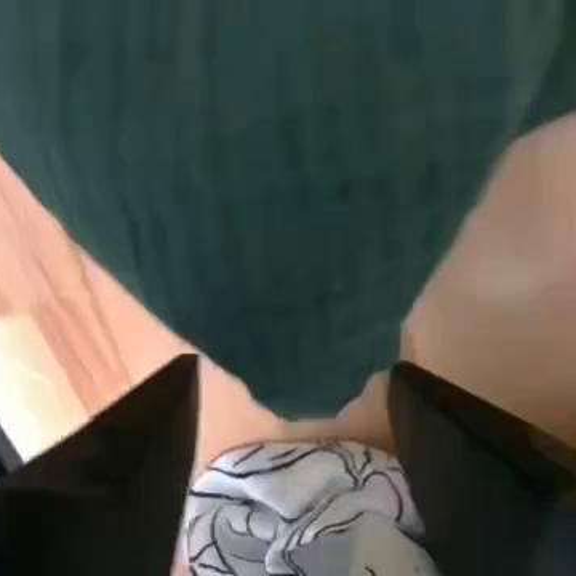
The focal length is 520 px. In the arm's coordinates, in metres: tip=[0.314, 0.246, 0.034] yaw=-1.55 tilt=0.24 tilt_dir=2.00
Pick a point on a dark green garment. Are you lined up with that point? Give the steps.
Dark green garment: pixel (255, 143)
Where the gripper would land: (311, 324)
Offset right in the image: about -0.015 m
Offset up in the image: about 0.043 m
Image right, in the arm's axes = (cos(yaw), sin(yaw)) = (cos(-1.55), sin(-1.55)) = (0.021, -1.000)
Image up, in the arm's axes = (-sin(yaw), cos(yaw)) = (1.000, 0.021)
Move = offset right * image right + offset up * image up = -0.015 * (0.021, -1.000) + 0.043 * (1.000, 0.021) = (0.043, 0.016) m
Target = tip + move = (0.314, 0.246) + (0.043, 0.016) = (0.357, 0.262) m
Distance to move = sqrt(0.043^2 + 0.016^2) = 0.046 m
Lined up (within 0.02 m)? 0.046 >= 0.02, so no
